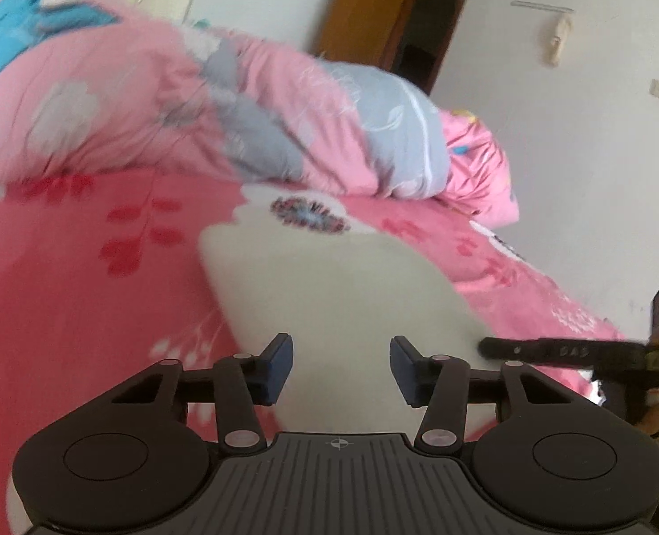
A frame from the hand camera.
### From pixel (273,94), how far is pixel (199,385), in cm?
Around 54.8 cm.

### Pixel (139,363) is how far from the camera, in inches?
Around 7.9 in.

